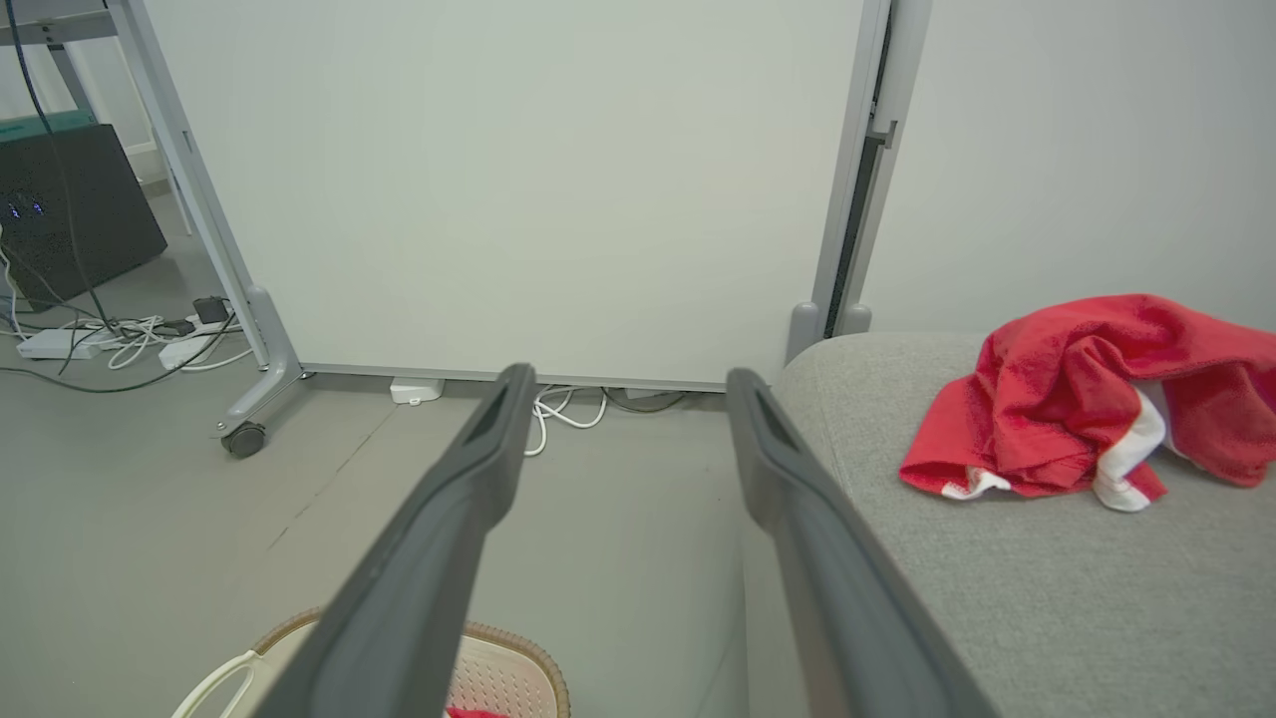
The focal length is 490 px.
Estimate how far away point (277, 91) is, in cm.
66.0
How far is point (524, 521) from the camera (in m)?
0.702
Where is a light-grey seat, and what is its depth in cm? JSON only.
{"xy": [1101, 606], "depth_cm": 20.9}
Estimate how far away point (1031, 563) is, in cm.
23.3
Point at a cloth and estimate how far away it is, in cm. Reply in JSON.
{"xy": [1114, 375], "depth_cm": 25.1}
